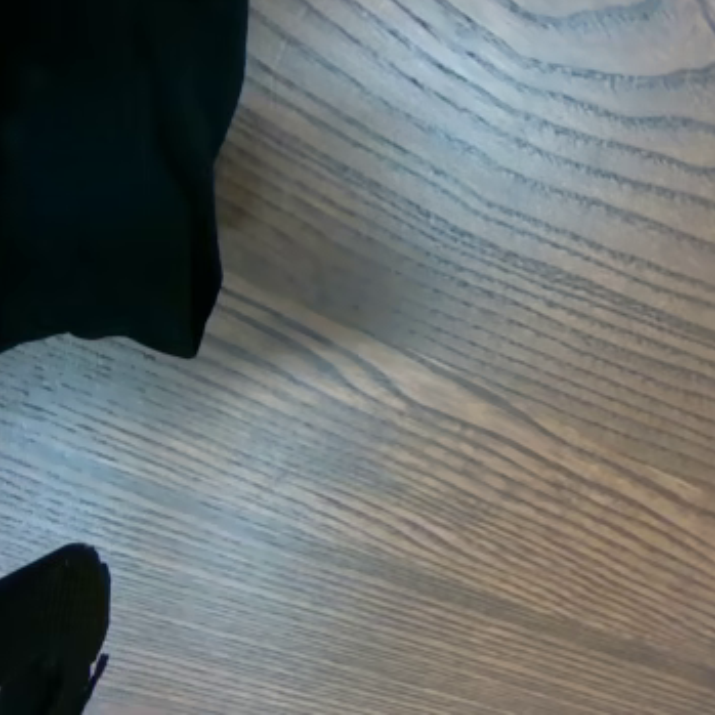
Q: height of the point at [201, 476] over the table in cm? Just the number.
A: 0.0
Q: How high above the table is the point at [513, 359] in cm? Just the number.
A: 0.0
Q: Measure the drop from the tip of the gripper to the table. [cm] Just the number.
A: 11.1
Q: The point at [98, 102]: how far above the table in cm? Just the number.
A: 6.4
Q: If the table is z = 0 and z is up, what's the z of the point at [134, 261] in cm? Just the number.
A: 5.7
